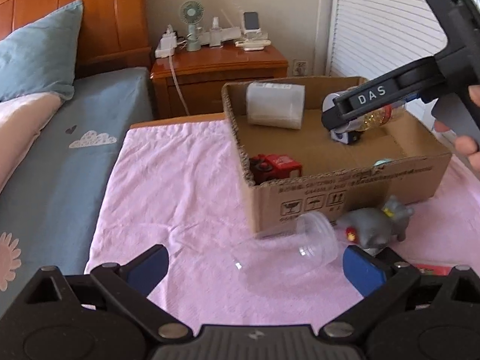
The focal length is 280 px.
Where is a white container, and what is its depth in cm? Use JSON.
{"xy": [272, 104], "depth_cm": 39.8}
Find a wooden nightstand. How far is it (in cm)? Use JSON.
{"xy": [203, 71], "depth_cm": 87.3}
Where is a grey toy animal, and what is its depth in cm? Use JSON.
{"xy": [373, 228], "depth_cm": 24.8}
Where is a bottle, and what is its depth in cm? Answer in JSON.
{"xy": [216, 32], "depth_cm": 100.0}
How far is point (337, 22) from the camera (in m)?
1.128
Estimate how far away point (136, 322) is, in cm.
6.2
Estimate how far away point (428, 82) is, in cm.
15.1
